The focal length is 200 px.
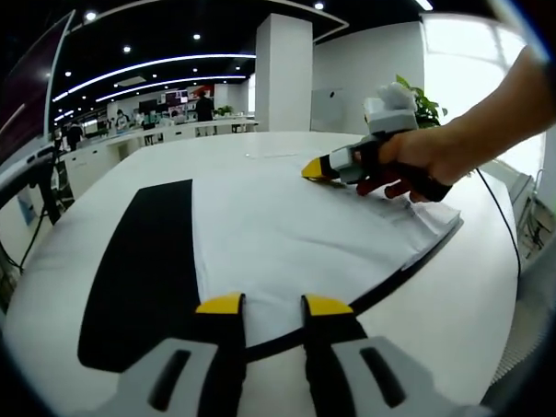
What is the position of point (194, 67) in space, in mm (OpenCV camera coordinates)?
(-2657, -4543, 4590)

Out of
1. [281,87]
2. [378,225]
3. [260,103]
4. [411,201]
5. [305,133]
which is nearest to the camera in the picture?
[378,225]

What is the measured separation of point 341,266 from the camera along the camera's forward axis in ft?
0.470

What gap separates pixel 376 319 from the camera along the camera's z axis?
104mm

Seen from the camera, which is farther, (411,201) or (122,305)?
(411,201)

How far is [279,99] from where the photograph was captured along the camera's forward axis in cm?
251.8

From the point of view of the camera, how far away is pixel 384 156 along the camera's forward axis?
0.631 feet

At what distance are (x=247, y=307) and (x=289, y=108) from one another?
2.985 m

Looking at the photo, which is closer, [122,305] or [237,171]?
[122,305]

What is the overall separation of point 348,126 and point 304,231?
3213 mm

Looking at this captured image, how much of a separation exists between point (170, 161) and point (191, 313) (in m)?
0.474

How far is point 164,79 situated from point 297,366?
23.546 feet

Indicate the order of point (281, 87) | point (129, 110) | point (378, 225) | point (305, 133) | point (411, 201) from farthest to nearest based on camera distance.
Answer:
point (129, 110) > point (281, 87) > point (305, 133) > point (411, 201) > point (378, 225)

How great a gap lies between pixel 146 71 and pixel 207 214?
650.6 cm

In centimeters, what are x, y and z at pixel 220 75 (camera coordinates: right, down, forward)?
(-192.4, -452.3, 521.6)

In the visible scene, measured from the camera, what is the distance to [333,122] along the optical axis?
3090 millimetres

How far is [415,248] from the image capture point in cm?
15.2

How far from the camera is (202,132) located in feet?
13.426

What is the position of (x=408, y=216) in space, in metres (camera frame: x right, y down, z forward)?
(0.162, 0.011, 0.202)

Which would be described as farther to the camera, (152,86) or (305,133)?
(152,86)

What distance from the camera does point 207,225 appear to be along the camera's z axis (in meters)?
0.198

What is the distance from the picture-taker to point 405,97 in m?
0.164

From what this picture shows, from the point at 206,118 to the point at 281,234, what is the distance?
4511 mm
